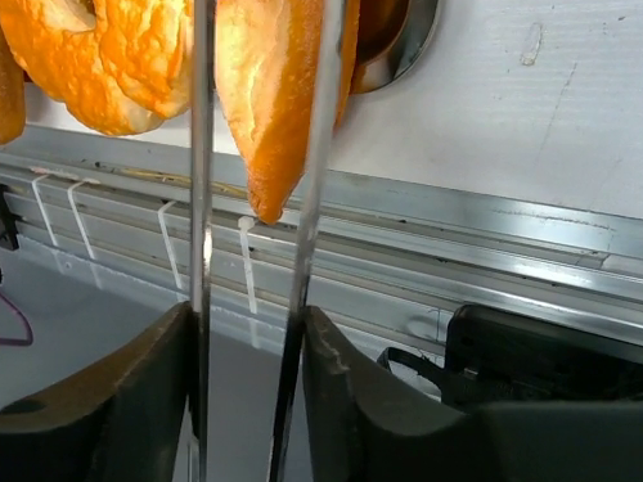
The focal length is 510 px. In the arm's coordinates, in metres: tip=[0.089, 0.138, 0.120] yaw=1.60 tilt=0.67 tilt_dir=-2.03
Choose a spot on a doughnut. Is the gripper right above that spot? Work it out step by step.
Doughnut: pixel (95, 63)
Where the gripper would land: (400, 181)
Gap right in the image ≈ -0.132 m
Gap up in the image ≈ 0.043 m
Image right, in the arm's axes = (cos(yaw), sin(yaw)) = (cos(1.60), sin(1.60)) = (-0.029, 1.000)
Image up, in the arm's axes = (-sin(yaw), cos(yaw)) = (-1.000, -0.029)
Move = gap right × image right + gap up × image up = -0.132 × (-0.029, 1.000) + 0.043 × (-1.000, -0.029) = (-0.039, -0.133) m
Target = tip + move = (0.089, 0.138) + (-0.039, -0.133) = (0.050, 0.005) m
Distance to move = √((-0.039)² + (-0.133)²) = 0.139 m
Lined up (within 0.02 m)? 0.139 ≥ 0.02, so no
